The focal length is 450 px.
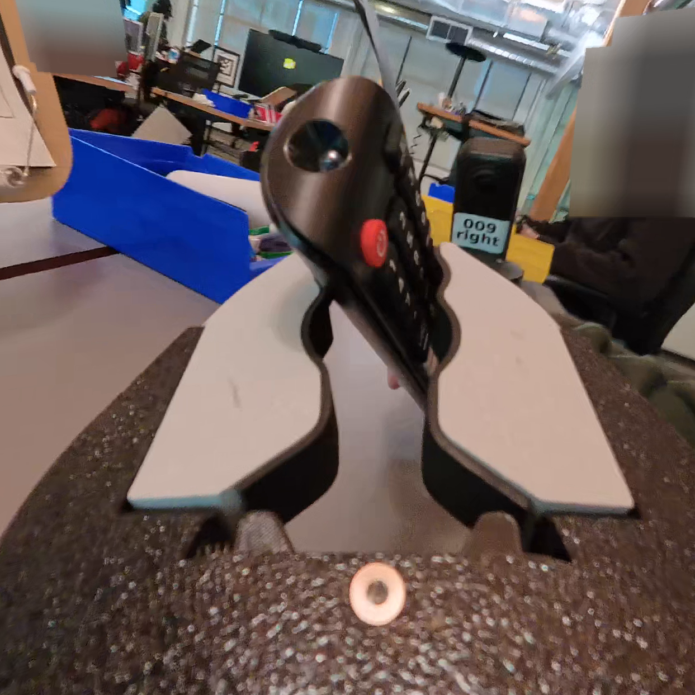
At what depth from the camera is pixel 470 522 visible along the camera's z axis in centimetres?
7.8

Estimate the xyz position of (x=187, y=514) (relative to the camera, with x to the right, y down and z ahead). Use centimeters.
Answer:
(-2.1, 2.1, 6.6)

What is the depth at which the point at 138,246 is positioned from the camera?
484 mm

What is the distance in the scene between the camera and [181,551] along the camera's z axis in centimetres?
6.2

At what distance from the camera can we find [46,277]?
16.19 inches

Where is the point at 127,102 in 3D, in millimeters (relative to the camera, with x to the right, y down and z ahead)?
(-1730, -1971, 3456)

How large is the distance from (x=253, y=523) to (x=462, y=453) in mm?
31

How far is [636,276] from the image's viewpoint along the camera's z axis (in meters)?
0.917

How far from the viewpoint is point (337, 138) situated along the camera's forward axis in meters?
0.082

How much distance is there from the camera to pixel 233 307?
3.93 inches

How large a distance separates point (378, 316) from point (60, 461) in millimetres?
61

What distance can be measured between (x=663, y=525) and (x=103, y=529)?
73 mm

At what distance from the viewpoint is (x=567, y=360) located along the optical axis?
0.274ft

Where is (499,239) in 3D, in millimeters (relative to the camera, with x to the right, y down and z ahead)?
(113, -82, 314)

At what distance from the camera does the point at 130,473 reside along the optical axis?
7.1cm
